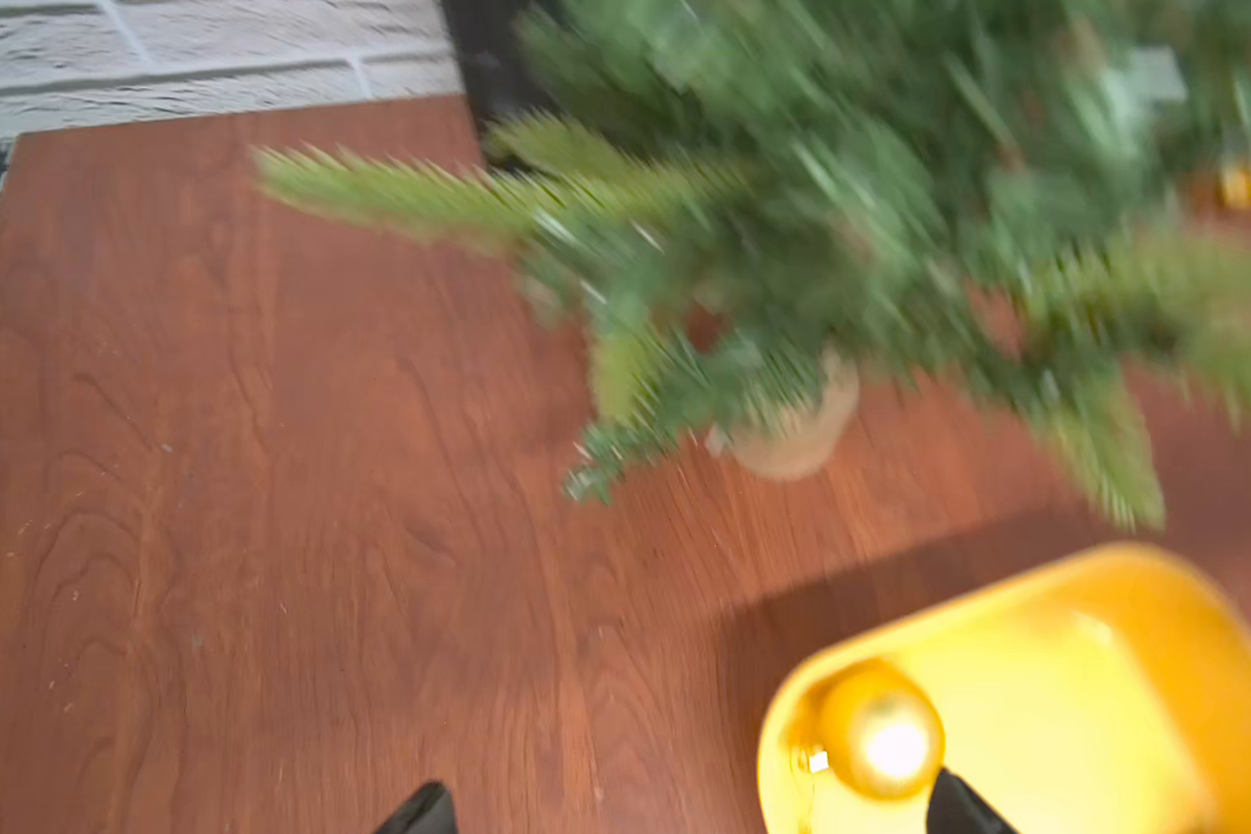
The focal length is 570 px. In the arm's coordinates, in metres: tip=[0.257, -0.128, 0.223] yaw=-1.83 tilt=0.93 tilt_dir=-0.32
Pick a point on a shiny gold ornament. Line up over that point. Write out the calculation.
Shiny gold ornament: pixel (883, 737)
Where the gripper would land: (659, 784)
Error right in the picture: about 0.097 m
Error up in the picture: about 0.016 m
Picture right, in the arm's axes = (cos(yaw), sin(yaw)) = (cos(-1.83), sin(-1.83)) = (-0.256, -0.967)
Picture up, in the arm's axes = (-sin(yaw), cos(yaw)) = (0.967, -0.256)
Move = error right * picture right + error up * picture up = 0.097 * (-0.256, -0.967) + 0.016 * (0.967, -0.256) = (-0.009, -0.098) m
Target = tip + move = (0.257, -0.128) + (-0.009, -0.098) = (0.248, -0.226) m
Distance to move = sqrt((-0.009)^2 + (-0.098)^2) = 0.098 m
Lined up before moving (within 0.02 m)? 0.098 >= 0.02, so no
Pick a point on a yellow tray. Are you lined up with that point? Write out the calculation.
Yellow tray: pixel (1135, 734)
Where the gripper would land: (659, 784)
Error right in the picture: about 0.252 m
Error up in the picture: about 0.020 m
Picture right, in the arm's axes = (cos(yaw), sin(yaw)) = (cos(-1.83), sin(-1.83)) = (-0.256, -0.967)
Picture up, in the arm's axes = (-sin(yaw), cos(yaw)) = (0.967, -0.256)
Move = error right * picture right + error up * picture up = 0.252 * (-0.256, -0.967) + 0.020 * (0.967, -0.256) = (-0.045, -0.249) m
Target = tip + move = (0.257, -0.128) + (-0.045, -0.249) = (0.212, -0.377) m
Distance to move = sqrt((-0.045)^2 + (-0.249)^2) = 0.253 m
Lined up (within 0.02 m)? 0.253 >= 0.02, so no
